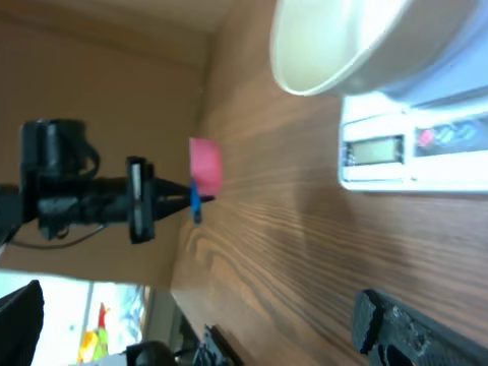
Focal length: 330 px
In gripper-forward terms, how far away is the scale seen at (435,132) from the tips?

149 millimeters

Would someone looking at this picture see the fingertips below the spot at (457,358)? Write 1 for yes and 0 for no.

0

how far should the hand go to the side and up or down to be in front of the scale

160 millimeters right, 9 millimeters up

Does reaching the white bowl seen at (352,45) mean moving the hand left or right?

right

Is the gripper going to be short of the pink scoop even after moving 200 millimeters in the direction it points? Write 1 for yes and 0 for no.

1

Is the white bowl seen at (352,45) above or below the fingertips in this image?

above

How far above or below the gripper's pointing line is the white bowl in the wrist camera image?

61 millimeters up

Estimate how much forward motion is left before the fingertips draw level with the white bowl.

247 millimeters

